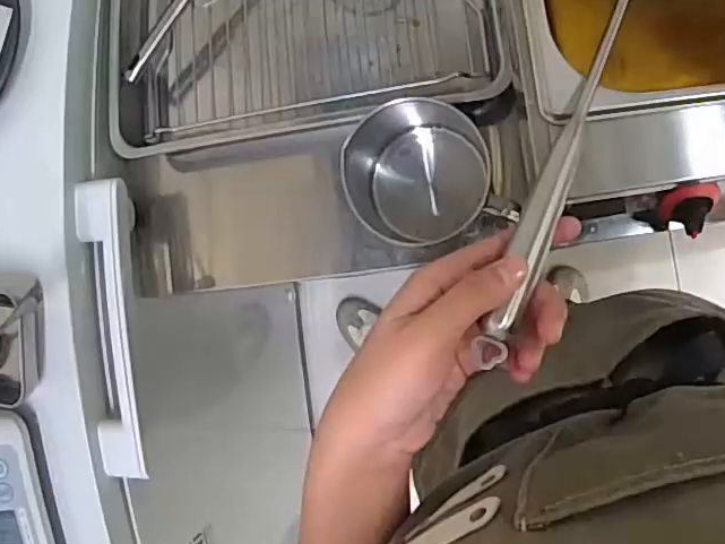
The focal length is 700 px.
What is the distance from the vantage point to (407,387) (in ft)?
1.00

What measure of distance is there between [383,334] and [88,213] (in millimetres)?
436

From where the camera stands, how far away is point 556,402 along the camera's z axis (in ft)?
1.50

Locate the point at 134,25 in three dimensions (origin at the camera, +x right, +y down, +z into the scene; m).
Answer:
(-0.259, -0.253, 0.693)

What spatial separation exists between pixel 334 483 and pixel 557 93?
24.3 cm

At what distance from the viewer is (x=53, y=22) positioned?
2.016 feet

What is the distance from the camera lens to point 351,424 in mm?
313

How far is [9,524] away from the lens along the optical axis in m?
0.58

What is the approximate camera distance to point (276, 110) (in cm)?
72.3

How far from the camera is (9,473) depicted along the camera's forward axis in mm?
580

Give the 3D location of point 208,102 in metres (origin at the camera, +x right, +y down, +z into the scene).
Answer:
(-0.176, -0.181, 0.744)

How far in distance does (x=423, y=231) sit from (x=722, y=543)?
0.52 meters

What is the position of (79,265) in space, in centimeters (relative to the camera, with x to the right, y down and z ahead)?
(-28.1, 0.1, 64.3)

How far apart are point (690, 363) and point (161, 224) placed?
0.55m

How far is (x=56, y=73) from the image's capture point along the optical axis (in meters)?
0.61

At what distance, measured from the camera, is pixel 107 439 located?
0.64 metres
